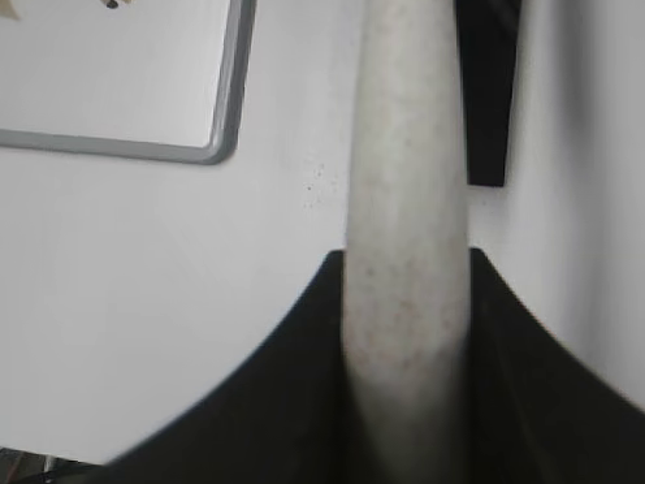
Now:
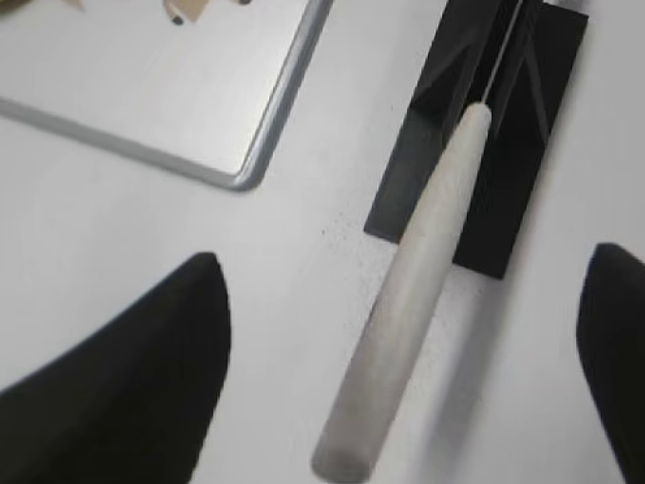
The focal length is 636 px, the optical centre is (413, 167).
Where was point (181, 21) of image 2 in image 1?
[115, 4]
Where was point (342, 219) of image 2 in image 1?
[326, 171]
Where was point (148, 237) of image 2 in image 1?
[136, 230]
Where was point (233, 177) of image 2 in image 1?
[204, 151]
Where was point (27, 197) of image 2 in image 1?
[10, 217]
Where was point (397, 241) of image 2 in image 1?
hidden
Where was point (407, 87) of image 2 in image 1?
[361, 17]
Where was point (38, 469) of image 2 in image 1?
on the gripper
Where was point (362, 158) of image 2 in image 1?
[330, 101]
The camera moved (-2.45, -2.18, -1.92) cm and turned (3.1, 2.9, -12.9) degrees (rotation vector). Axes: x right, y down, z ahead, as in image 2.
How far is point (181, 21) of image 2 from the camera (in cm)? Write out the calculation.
Same point in image 1: (115, 4)
Lens distortion: small
Without the rotation = (115, 4) rotated by (-3.1, -2.9, 12.9) degrees = (121, -30)
Shift in x = 121 − 181 = -60 px
Pixels from centre = 121 − 413 = -292 px
Depth = (focal length × move right − pixels from centre × move ahead) / shift = (636 × (-2.45) − (-292) × (-1.92)) / (-60) = (-1558.2 − 560.64) / (-60) = -2118.84 / (-60) = 35.3 cm
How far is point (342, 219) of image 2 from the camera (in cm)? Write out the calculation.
Same point in image 1: (326, 171)
Lens distortion: small
Without the rotation = (326, 171) rotated by (-3.1, -2.9, 12.9) degrees = (291, 182)
Shift in x = 291 − 342 = -51 px
Pixels from centre = 291 − 413 = -122 px
Depth = (focal length × move right − pixels from centre × move ahead) / shift = (636 × (-2.45) − (-122) × (-1.92)) / (-51) = (-1558.2 − 234.24) / (-51) = -1792.44 / (-51) = 35.1 cm
